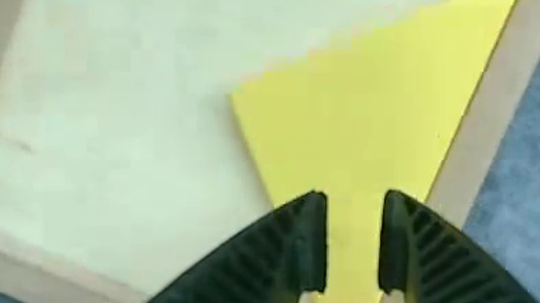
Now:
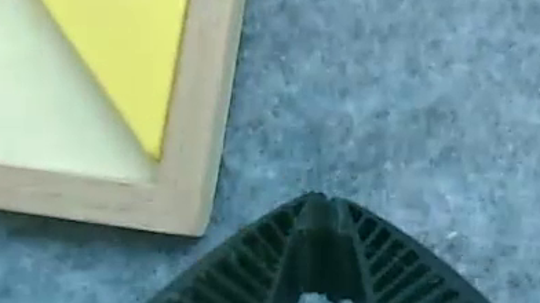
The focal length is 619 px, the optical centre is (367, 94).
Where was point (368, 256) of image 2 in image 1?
on the gripper
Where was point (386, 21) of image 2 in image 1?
out of view
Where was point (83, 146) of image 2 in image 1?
out of view
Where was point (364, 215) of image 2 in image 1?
on the gripper
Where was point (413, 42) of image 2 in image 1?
out of view
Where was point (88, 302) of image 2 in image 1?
out of view
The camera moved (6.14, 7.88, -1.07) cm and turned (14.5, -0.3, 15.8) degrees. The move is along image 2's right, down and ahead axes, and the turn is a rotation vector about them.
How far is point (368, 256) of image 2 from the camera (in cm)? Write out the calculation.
Same point in image 1: it moves with the camera, so can't triangulate
Depth by eye ≈ 10.6 cm
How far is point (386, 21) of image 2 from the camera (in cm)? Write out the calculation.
Same point in image 1: out of view, so can't triangulate
Depth by eye ≈ 14.0 cm
